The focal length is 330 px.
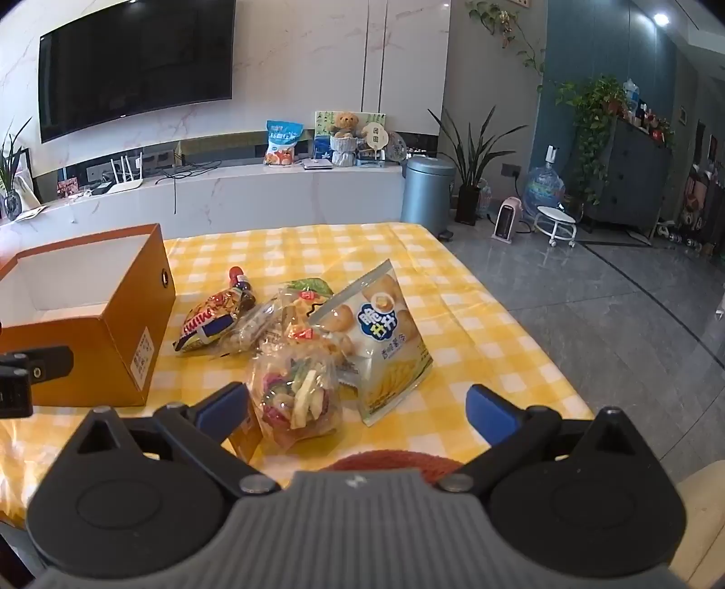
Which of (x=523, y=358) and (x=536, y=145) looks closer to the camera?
(x=523, y=358)

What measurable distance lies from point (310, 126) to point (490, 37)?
1.33m

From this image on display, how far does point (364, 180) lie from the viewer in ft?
5.49

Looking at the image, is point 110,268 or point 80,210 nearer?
point 110,268

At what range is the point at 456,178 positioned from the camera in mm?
1927

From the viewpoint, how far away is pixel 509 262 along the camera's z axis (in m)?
1.58

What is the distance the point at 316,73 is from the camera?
1.51 meters

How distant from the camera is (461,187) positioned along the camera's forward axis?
1.88m

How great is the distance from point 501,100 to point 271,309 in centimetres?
221.7

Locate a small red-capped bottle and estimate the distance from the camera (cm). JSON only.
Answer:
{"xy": [240, 283], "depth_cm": 45.0}

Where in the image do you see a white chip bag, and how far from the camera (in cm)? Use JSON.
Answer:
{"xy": [385, 335], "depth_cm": 30.5}

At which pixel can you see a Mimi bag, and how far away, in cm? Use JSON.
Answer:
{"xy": [204, 329], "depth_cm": 35.9}

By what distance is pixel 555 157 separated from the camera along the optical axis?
2.07 metres

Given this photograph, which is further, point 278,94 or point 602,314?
point 278,94

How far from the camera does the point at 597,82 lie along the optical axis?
1.65 meters

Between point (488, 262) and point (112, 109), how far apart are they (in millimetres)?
2115

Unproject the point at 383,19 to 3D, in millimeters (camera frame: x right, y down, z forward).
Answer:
(145, -1590, 1381)

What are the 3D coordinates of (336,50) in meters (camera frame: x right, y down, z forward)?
(-0.110, -1.375, 1.452)

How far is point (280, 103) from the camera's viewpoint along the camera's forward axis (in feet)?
5.13

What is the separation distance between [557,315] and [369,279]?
1207 millimetres
